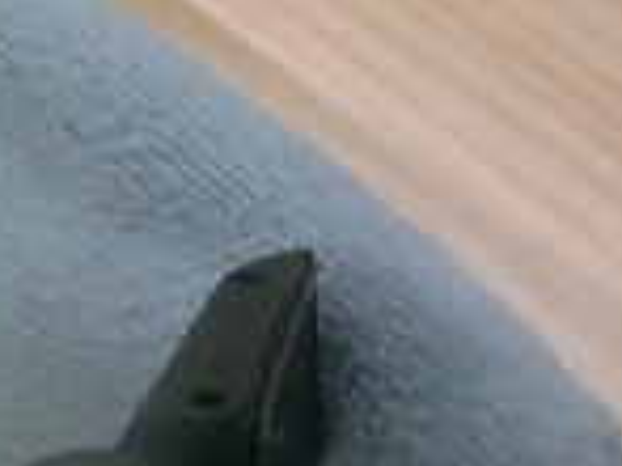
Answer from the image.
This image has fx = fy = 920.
<question>Which is closer: point (x=395, y=2), point (x=488, y=269)?</question>
<answer>Point (x=488, y=269).</answer>
<question>What's the camera depth reading for point (x=395, y=222)? Roughly is fine. Write numbers in words.</question>
<answer>Twelve centimetres.</answer>
<question>How far into the scene is point (x=509, y=315), counting from the camera? Roughly is fine. Write numbers in words.</question>
<answer>Twelve centimetres.</answer>
<question>What depth does the camera see point (x=200, y=23) at? Roughly is fine. Write numbers in words.</question>
<answer>Seventeen centimetres.</answer>
<question>What is the direct line distance between point (x=200, y=23) and point (x=395, y=222)? Roughly is fine. Write numbers in words.</question>
<answer>Seven centimetres.</answer>
<question>distance from point (x=272, y=218) to point (x=488, y=269)? Roughly is fine. Write numbers in words.</question>
<answer>Three centimetres.</answer>
<question>At what distance from the camera does point (x=272, y=218) appear? Roughly is fine. Write numbers in words.</question>
<answer>Twelve centimetres.</answer>
<question>Need depth of point (x=162, y=192) from the camera. Roughly is fine. Write numbers in words.</question>
<answer>Thirteen centimetres.</answer>
